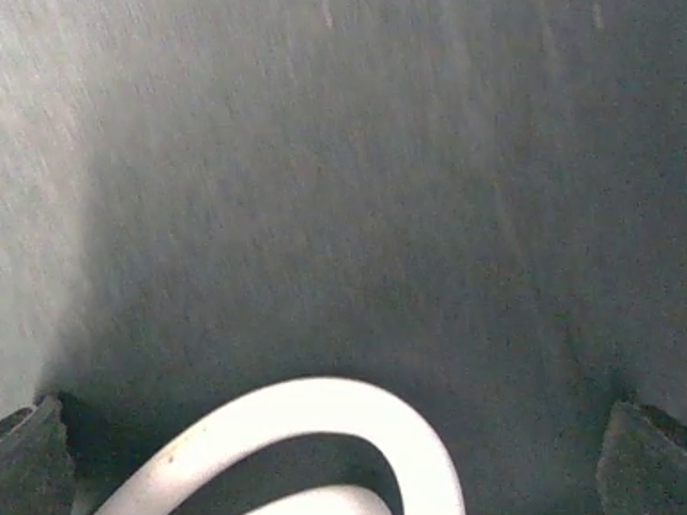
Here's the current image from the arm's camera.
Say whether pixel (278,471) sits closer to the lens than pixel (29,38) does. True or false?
false

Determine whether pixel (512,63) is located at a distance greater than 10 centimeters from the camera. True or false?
false

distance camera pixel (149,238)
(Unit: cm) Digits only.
8.8

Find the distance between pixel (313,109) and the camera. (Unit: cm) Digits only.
8.2

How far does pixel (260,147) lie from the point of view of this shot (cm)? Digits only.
8.4

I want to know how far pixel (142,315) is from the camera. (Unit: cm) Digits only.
9.3

